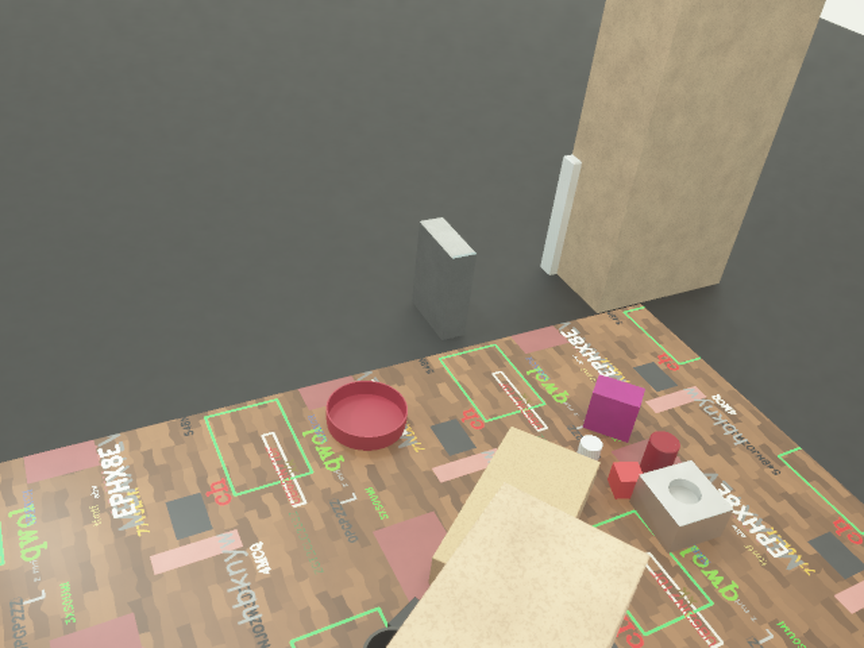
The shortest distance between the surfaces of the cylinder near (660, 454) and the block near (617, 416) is 1 inch.
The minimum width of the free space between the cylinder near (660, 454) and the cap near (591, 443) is 2 inches.
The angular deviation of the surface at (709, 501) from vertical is 89°.
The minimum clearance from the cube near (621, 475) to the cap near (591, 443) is 1 inch.
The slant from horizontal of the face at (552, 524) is 0°.
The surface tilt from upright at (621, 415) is 0°.
